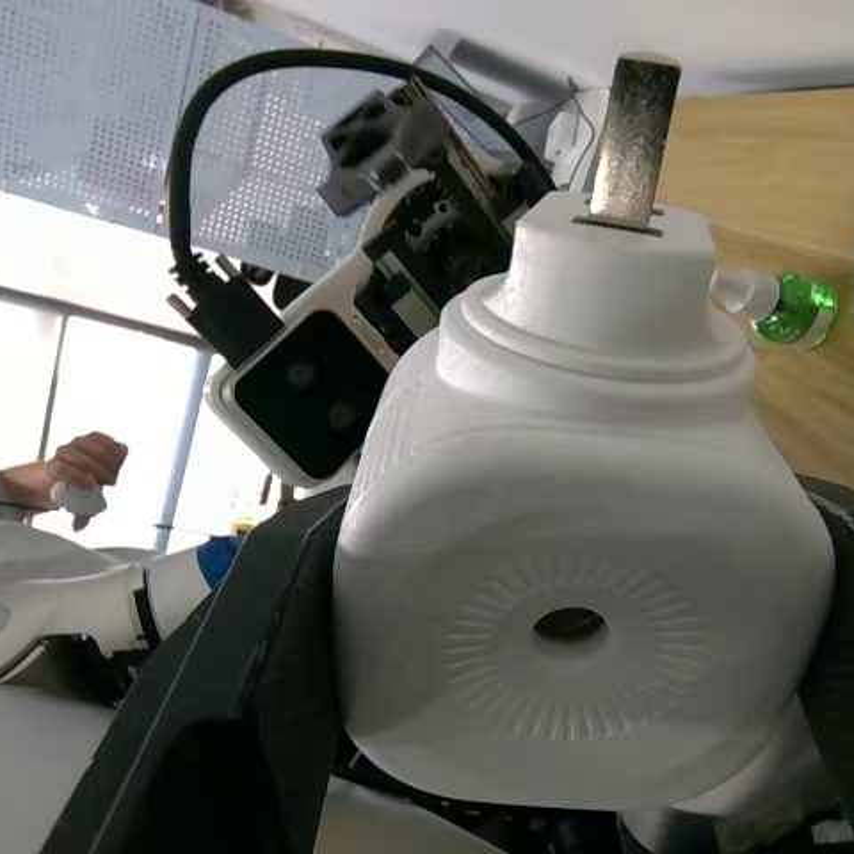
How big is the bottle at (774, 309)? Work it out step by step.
Physical size ≈ 6.2 cm
Edges: (727, 307), (837, 312)
Size in pixels = sqrt((837 - 727)^2 + (312 - 307)^2) = 110 px
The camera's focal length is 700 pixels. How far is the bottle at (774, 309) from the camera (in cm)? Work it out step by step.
Distance from the camera = focal length * physical size / size in pixels = 700 * 6.2 / 110 = 39.5 cm
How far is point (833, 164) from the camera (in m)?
0.432
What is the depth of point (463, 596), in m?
0.075
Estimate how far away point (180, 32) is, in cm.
107.4
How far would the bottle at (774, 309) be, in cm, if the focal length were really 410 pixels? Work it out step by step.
Distance from the camera = focal length * physical size / size in pixels = 410 * 6.2 / 110 = 23.1 cm
